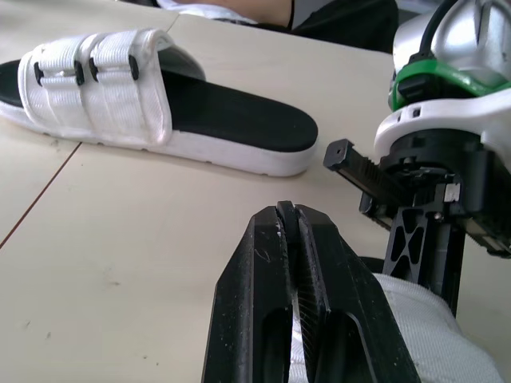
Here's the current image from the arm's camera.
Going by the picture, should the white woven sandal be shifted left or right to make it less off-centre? right
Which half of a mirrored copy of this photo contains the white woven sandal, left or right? right
